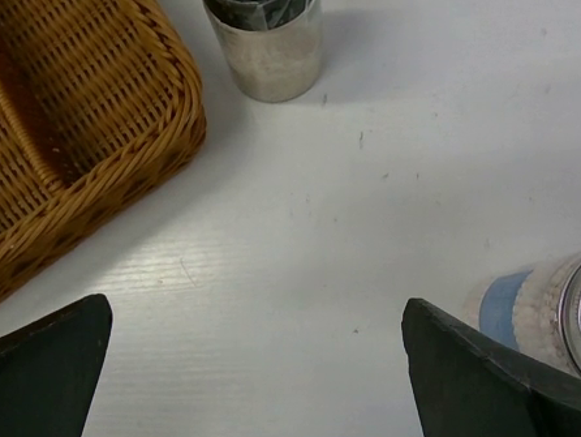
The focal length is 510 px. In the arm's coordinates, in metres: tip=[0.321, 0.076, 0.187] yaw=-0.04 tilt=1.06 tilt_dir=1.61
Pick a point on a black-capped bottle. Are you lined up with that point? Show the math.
Black-capped bottle: at (259, 12)
Going straight down, the gripper lands at: (306, 325)
Error right in the image ≈ -0.013 m
Error up in the image ≈ 0.146 m
Image right, in the arm's axes = (cos(yaw), sin(yaw)) = (cos(-0.04), sin(-0.04)) = (0.999, -0.040)
Image up, in the arm's axes = (-sin(yaw), cos(yaw)) = (0.040, 0.999)
Move = error right * image right + error up * image up = -0.013 * (0.999, -0.040) + 0.146 * (0.040, 0.999) = (-0.007, 0.146) m
Goal = tip + move = (0.321, 0.076) + (-0.007, 0.146) = (0.314, 0.222) m
Length of the move = sqrt((-0.007)^2 + 0.146^2) = 0.146 m
Lined up (within 0.02 m)? 0.146 >= 0.02, so no
